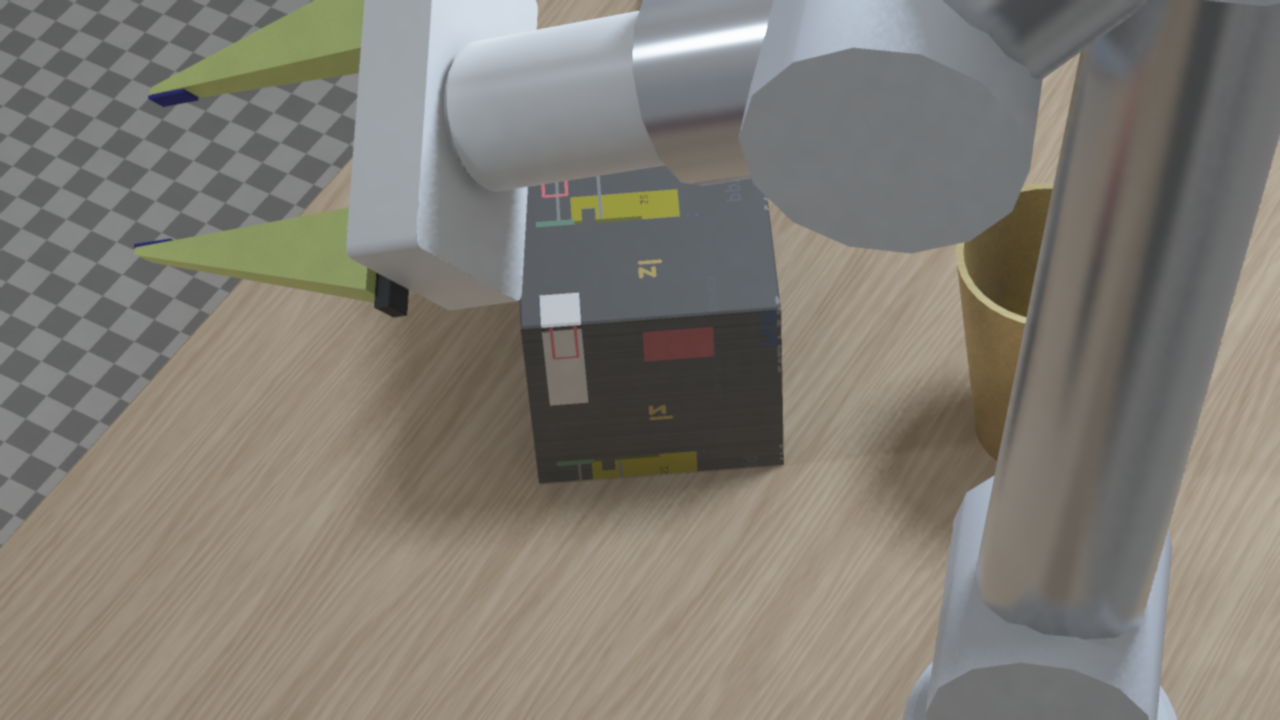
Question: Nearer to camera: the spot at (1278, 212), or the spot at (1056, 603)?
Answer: The spot at (1056, 603) is closer to the camera.

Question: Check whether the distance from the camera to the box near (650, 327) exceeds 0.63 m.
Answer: yes

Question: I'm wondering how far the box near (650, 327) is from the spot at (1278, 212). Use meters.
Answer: Straight line: 0.32 m.

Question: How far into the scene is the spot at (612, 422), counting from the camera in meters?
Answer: That's 1.22 m.

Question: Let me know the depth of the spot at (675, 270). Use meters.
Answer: That's 1.19 m.

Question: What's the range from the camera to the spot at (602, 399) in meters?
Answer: Depth: 1.21 m.

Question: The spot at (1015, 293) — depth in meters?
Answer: About 1.23 m from the camera.

